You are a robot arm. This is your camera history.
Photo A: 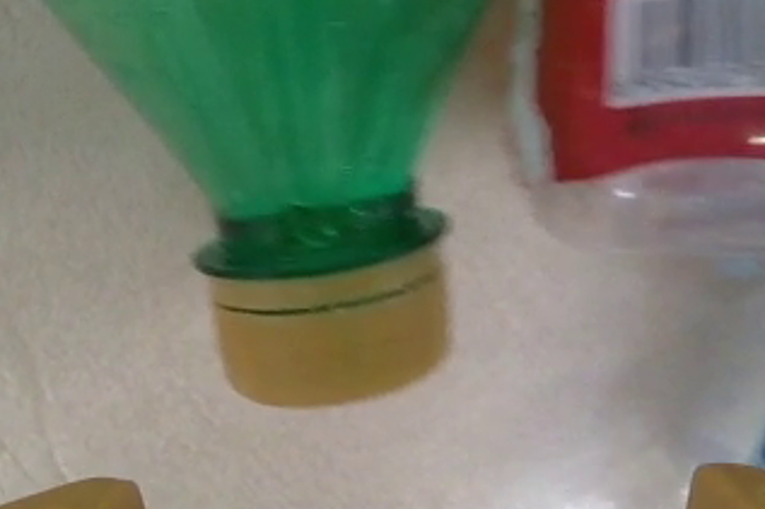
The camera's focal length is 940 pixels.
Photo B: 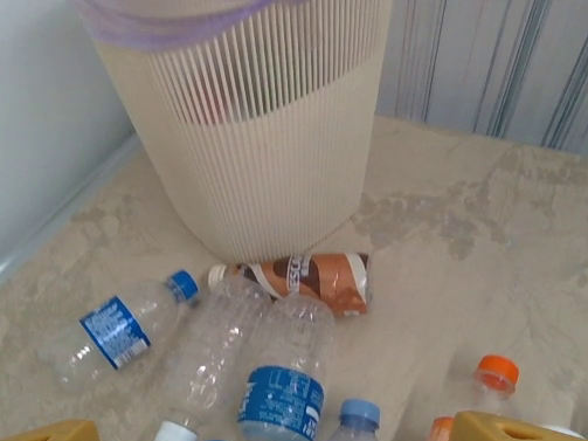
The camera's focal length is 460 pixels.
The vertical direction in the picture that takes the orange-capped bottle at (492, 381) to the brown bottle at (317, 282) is up.
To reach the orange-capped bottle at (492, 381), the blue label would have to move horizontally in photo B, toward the right.
